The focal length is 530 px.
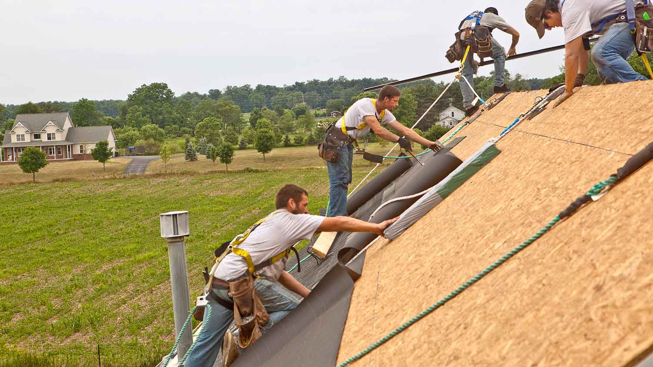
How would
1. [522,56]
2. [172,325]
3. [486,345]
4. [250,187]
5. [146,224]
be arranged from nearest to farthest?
[486,345] → [522,56] → [172,325] → [146,224] → [250,187]

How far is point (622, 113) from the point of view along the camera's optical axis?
362 centimetres

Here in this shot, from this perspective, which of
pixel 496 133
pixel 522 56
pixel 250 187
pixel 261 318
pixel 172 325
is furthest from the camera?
pixel 250 187

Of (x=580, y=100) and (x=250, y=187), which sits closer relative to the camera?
(x=580, y=100)

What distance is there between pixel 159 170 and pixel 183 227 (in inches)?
2051

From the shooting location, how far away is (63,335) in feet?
37.7

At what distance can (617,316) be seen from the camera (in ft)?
5.97

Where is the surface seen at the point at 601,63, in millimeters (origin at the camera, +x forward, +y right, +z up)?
(5090, 2657, 1163)

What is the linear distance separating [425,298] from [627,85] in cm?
246

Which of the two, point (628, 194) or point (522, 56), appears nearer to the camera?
point (628, 194)

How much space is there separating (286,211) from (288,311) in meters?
0.84

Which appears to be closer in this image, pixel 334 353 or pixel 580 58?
pixel 334 353

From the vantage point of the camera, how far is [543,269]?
7.75ft

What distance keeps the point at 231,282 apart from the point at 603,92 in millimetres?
3444

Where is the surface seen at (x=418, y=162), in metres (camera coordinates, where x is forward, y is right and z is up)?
(8.92, 1.56, 0.35)

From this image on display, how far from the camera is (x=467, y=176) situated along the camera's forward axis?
4621mm

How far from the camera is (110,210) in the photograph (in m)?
30.2

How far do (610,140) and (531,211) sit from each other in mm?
757

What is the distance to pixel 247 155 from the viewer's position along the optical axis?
66.4 meters

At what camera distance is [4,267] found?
18.0 m

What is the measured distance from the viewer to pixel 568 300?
2.06 m

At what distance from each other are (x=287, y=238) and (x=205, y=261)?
539 inches

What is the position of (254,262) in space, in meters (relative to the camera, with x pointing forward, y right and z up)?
(4.21, -0.58, -0.63)
